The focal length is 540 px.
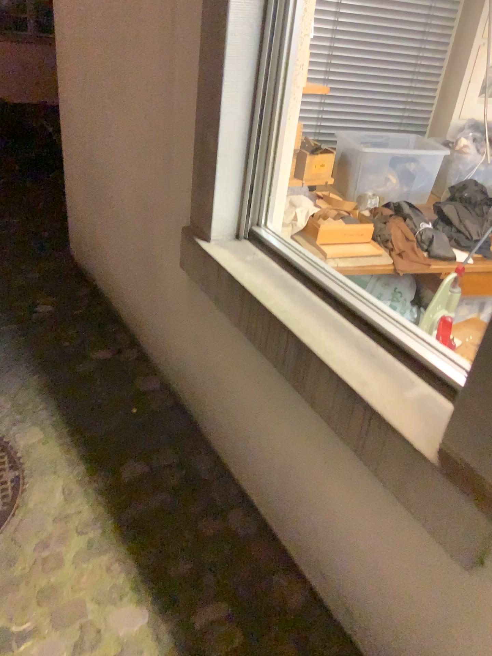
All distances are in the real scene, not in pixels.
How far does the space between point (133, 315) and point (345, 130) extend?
5.76 feet

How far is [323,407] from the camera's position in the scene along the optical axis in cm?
115

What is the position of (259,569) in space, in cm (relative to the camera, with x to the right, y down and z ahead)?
(4, 66, 144)

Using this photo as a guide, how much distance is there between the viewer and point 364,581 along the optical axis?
1.17 metres

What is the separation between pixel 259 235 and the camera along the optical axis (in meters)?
1.61

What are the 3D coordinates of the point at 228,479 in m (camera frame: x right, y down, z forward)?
(-0.05, 0.50, 1.72)

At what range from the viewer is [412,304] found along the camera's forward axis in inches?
109

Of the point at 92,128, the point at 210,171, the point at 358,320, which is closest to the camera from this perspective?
the point at 358,320

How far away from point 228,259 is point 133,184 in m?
0.80

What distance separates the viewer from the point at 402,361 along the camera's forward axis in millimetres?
1151

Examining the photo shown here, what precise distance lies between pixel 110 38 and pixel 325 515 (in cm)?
196

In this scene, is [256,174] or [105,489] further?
[105,489]

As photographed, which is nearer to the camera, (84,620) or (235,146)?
(84,620)

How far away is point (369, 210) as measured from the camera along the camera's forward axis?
2.56 metres

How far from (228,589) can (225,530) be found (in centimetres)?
18

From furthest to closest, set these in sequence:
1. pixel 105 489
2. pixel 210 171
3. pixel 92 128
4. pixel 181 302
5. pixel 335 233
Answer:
1. pixel 92 128
2. pixel 335 233
3. pixel 181 302
4. pixel 105 489
5. pixel 210 171

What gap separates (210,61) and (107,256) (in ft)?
4.55

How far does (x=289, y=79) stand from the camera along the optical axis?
1496mm

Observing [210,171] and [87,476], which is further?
[87,476]

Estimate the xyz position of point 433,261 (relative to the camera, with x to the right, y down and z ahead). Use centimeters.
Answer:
(80, -25, 232)

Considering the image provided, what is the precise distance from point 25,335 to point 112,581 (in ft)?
4.54

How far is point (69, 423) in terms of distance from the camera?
192 cm

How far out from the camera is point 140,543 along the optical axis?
58.3 inches
